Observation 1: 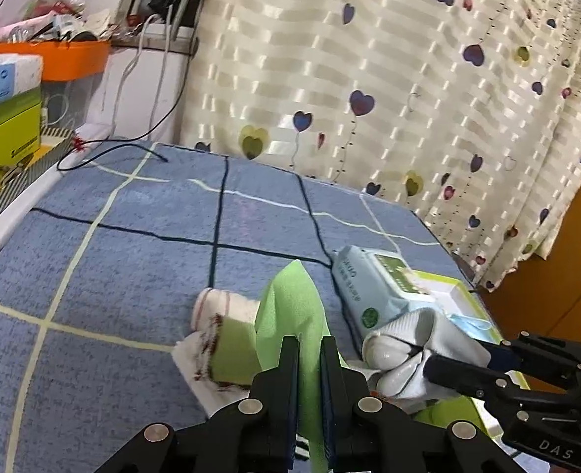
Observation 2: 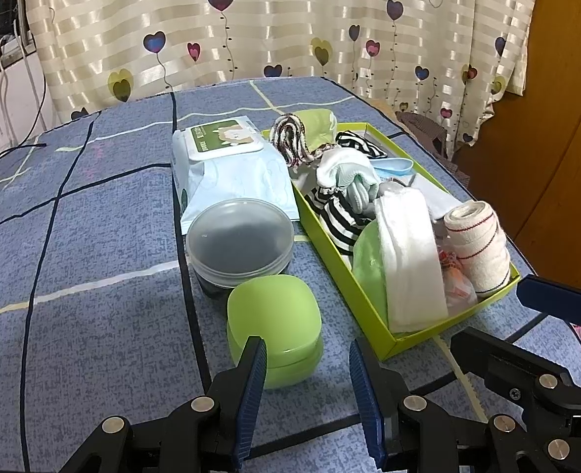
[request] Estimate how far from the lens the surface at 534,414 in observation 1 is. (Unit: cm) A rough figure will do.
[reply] About 9 cm
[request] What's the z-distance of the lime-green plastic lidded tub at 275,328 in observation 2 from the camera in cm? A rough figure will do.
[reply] About 15 cm
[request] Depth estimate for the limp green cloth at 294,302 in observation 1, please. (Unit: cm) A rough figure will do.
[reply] About 12 cm
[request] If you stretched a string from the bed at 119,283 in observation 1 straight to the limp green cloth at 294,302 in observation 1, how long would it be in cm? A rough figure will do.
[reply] About 24 cm
